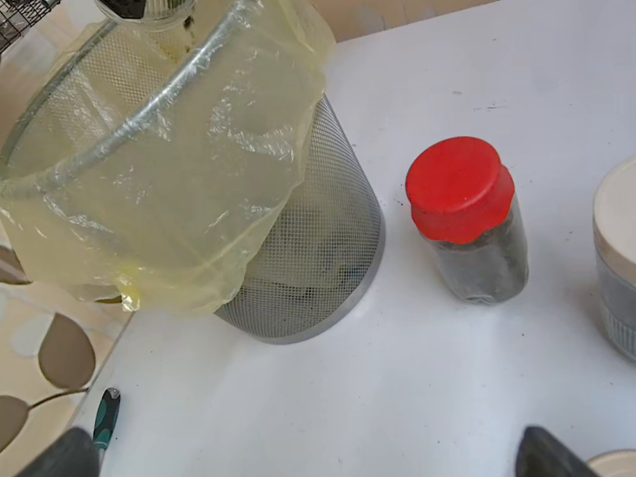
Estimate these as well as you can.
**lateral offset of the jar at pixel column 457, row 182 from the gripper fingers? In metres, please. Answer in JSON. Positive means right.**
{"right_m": 0.100}

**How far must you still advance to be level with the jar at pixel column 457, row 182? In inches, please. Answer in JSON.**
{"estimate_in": 7.7}

